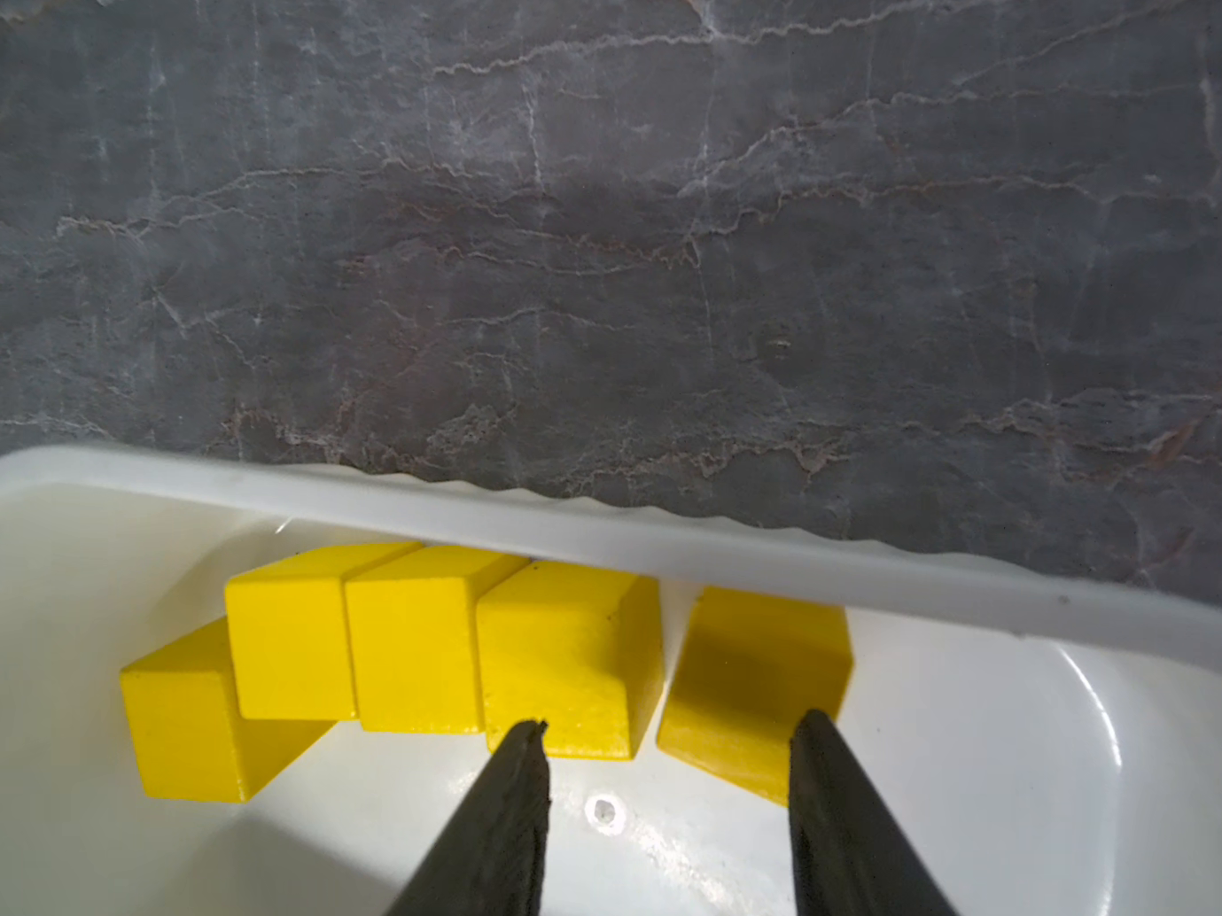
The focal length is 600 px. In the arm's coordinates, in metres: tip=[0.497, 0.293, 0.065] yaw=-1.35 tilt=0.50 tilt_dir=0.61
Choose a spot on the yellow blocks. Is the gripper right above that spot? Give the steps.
Yellow blocks: pixel (413, 650)
Spot straight below the gripper: (682, 720)
Offset right in the picture ~ -0.057 m
Offset up in the picture ~ 0.008 m
Picture right, in the arm's axes = (cos(yaw), sin(yaw)) = (cos(-1.35), sin(-1.35)) = (0.219, -0.976)
Picture up, in the arm's axes = (-sin(yaw), cos(yaw)) = (0.976, 0.219)
Move = offset right * picture right + offset up * picture up = -0.057 * (0.219, -0.976) + 0.008 * (0.976, 0.219) = (-0.005, 0.057) m
Goal = tip + move = (0.497, 0.293) + (-0.005, 0.057) = (0.492, 0.350) m
Length of the move = sqrt((-0.005)**2 + 0.057**2) = 0.057 m
Lined up (within 0.02 m)? 0.057 >= 0.02, so no
